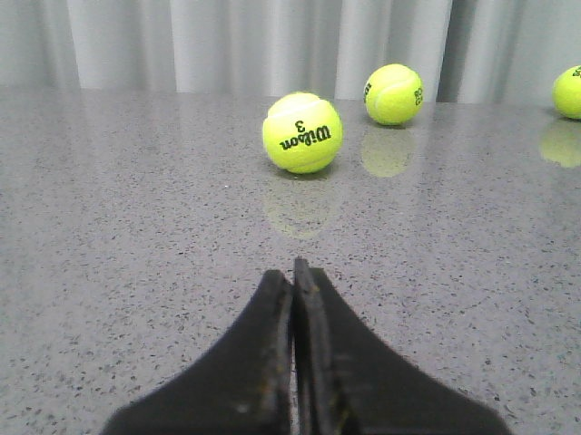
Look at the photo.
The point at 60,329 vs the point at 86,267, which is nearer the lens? the point at 60,329
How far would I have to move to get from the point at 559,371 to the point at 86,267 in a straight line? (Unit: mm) about 242mm
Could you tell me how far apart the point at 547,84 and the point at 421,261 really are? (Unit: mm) about 510mm
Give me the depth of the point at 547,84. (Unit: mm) about 638mm
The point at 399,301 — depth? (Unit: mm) about 233mm
